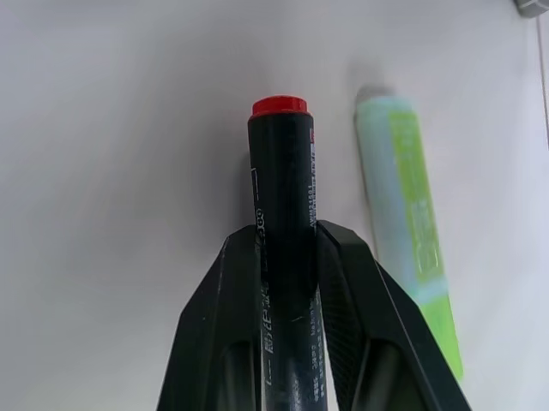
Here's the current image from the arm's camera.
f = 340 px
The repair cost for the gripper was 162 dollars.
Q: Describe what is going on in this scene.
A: Two black gripper fingers are holding a dark, pen-like object with a red end and pale printed text. Next to it, a light green and pale blue stick-shaped object lies on a plain whitish surface. A small part of a grey object shows at the top right corner.
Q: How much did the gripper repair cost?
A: The gripper repair cost 162 dollars.
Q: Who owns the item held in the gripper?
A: I can't tell who owns it from the photo.
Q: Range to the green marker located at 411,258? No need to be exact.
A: roughly 14 centimeters
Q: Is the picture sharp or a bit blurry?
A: A bit blurry.
